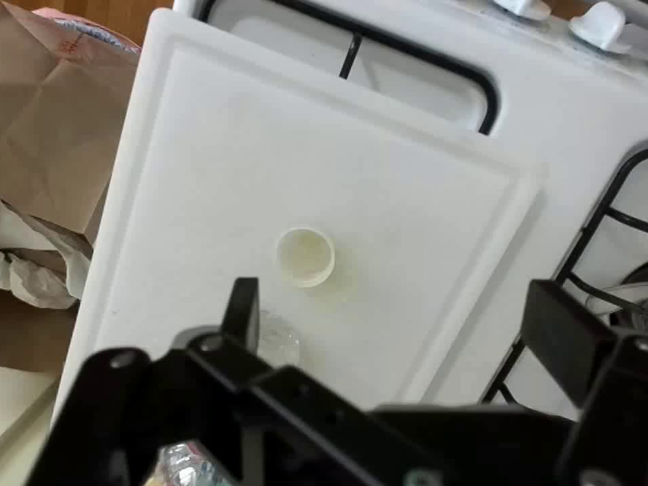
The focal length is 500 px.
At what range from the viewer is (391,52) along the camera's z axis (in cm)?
34.3

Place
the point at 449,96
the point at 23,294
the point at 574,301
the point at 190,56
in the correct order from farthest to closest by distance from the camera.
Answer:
the point at 23,294 > the point at 449,96 > the point at 190,56 > the point at 574,301

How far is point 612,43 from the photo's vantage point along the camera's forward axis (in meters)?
0.35

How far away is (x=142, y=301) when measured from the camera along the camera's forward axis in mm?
386

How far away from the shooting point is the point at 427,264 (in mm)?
370

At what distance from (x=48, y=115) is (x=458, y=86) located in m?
0.40

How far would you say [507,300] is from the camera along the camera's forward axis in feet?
1.36

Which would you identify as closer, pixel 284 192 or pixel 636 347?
pixel 636 347

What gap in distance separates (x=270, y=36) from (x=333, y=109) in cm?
6.9

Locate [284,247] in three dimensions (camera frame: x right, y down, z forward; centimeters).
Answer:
(-2.9, 0.3, 36.1)

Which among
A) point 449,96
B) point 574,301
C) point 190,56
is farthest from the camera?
point 449,96

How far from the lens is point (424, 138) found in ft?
1.11

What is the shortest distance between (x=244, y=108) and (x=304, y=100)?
4.1cm

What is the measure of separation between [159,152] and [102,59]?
0.915ft

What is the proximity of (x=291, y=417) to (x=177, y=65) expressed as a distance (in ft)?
0.98

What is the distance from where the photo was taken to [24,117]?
0.48m

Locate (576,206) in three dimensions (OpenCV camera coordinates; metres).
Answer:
(0.188, -0.027, 0.381)

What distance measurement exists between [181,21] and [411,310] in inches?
10.21

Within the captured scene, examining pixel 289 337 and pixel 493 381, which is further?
pixel 493 381

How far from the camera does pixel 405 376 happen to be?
1.323 ft

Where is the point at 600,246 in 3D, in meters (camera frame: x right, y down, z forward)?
(0.215, 0.002, 0.399)

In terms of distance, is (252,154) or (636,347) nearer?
(636,347)

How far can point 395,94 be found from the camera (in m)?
0.35
